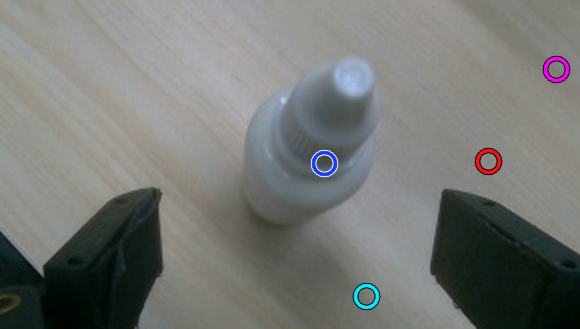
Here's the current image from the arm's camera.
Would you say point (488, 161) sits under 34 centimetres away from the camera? Yes
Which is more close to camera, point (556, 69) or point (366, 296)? point (366, 296)
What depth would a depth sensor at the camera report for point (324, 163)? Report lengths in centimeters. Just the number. 7.9
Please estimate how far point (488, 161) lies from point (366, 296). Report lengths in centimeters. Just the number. 6.8
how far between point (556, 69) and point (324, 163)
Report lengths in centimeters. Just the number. 13.8
